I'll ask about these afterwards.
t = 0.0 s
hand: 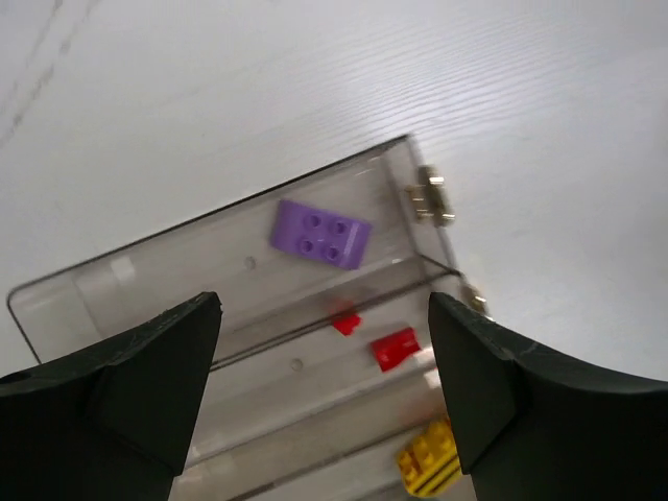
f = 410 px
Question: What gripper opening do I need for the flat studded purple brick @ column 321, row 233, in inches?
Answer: approx. 1.3 in

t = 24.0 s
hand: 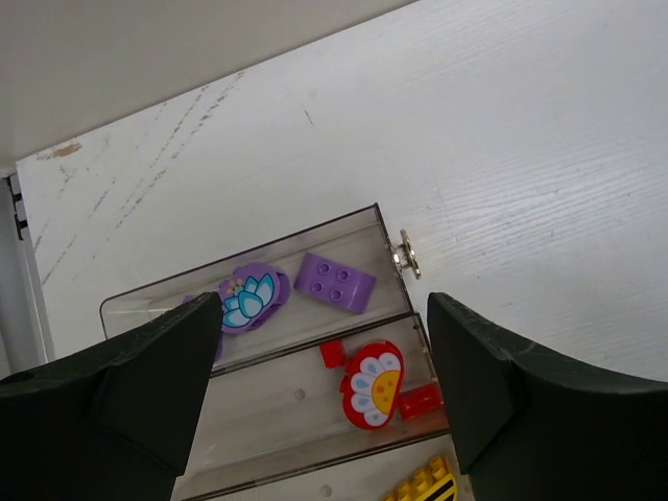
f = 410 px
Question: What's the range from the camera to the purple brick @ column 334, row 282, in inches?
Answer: approx. 12.7 in

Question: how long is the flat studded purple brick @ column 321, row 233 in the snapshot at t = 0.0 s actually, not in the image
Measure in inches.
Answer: approx. 2.4 in

